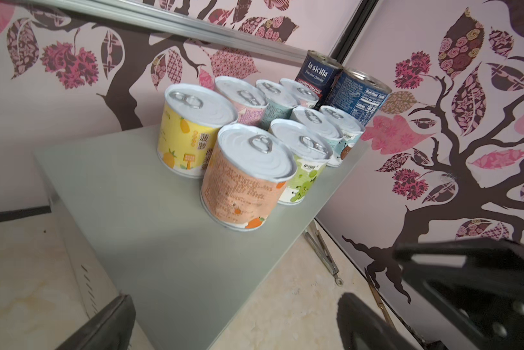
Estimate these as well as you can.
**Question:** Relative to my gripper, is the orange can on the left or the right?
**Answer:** Right

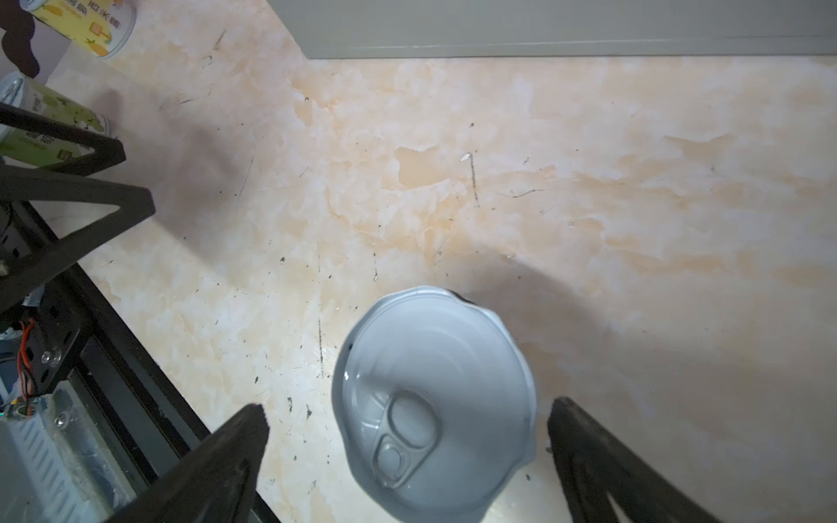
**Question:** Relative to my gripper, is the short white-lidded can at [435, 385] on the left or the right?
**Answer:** Right

